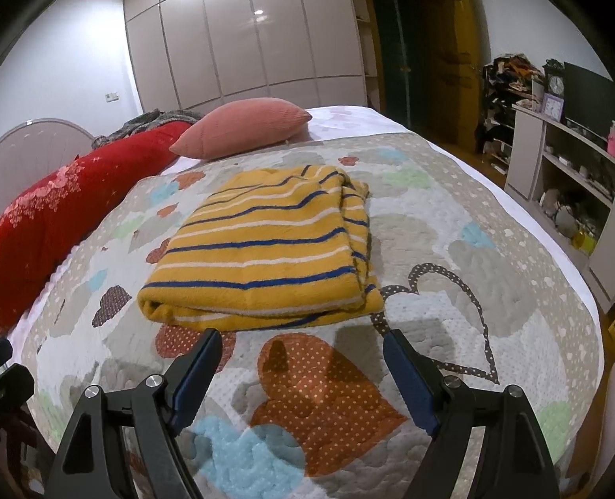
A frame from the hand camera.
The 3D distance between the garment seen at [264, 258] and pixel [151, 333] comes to 5.8 inches.
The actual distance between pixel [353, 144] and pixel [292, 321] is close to 20.2 inches.
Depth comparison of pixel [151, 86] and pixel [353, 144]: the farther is pixel [151, 86].
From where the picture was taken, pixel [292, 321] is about 7.2 inches away.
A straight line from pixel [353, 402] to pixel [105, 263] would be 17.7 inches long.
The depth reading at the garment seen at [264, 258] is 7.3 inches.
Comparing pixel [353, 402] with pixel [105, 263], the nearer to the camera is pixel [353, 402].
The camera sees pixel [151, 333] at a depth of 7.8 inches.
